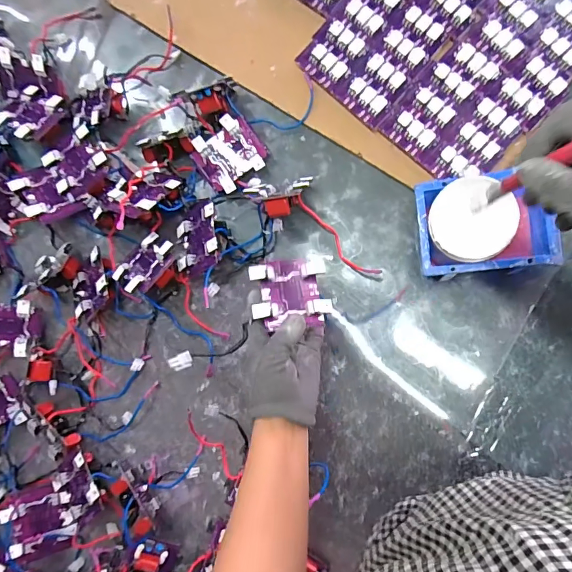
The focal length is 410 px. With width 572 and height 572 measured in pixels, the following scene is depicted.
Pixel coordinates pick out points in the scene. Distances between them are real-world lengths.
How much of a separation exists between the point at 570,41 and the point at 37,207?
77.2cm

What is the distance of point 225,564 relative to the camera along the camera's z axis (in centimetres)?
33.7

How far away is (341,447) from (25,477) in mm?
489

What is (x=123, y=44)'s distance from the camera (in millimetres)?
719

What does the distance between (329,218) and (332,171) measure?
68mm

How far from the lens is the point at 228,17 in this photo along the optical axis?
0.680 m

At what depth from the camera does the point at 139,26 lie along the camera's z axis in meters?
0.722

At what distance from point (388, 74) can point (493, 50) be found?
0.467ft

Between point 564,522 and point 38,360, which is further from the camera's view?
point 38,360

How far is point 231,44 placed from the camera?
67.5cm

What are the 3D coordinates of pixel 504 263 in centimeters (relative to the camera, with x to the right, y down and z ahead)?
(26.1, -2.5, 47.3)

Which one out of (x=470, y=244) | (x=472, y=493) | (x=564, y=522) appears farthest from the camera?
(x=470, y=244)

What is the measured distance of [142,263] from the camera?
611 mm

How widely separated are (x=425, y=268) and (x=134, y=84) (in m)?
0.531

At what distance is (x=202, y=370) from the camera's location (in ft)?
1.983

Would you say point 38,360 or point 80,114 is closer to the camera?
point 38,360

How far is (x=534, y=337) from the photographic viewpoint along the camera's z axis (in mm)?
519

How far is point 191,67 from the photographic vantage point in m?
0.695

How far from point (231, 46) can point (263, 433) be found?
579mm

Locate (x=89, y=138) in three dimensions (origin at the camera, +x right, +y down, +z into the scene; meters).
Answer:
(-0.289, -0.215, 0.673)

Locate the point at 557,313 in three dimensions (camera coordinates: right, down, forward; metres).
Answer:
(0.360, 0.037, 0.515)

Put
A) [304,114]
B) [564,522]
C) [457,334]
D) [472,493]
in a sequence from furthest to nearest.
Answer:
[304,114] > [457,334] > [472,493] > [564,522]

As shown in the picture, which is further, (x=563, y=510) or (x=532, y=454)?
(x=532, y=454)
